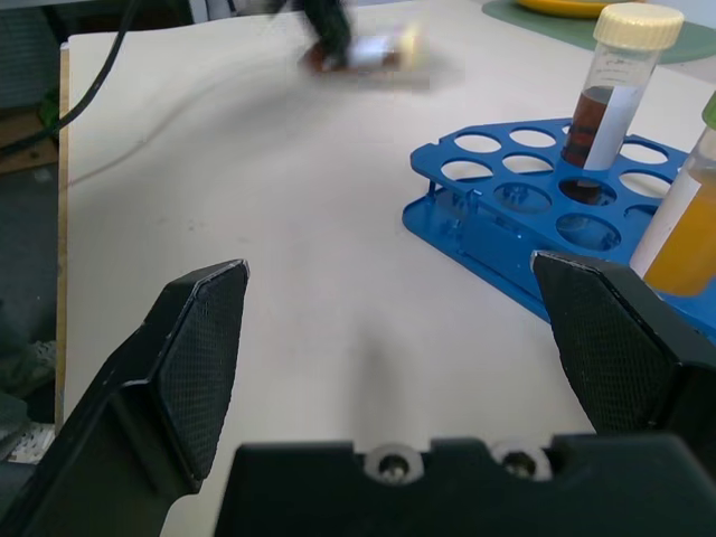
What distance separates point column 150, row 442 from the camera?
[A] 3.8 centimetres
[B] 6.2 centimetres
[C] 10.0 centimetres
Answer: B
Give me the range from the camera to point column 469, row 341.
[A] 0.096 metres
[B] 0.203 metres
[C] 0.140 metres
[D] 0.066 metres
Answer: B
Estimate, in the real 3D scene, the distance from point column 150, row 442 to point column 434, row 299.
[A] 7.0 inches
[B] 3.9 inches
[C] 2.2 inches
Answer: A
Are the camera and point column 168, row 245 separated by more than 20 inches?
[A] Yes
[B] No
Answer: B
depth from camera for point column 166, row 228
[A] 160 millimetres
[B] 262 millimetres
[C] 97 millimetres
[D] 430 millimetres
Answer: B
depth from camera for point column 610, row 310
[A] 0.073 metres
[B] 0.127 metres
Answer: A
